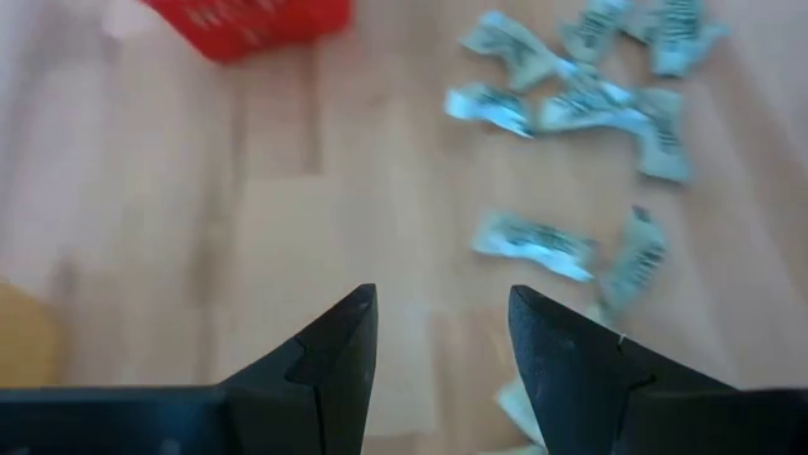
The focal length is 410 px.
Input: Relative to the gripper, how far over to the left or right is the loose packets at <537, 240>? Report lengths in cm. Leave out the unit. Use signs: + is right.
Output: 5.0
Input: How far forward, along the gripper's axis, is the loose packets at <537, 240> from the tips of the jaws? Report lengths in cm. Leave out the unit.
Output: 8.1
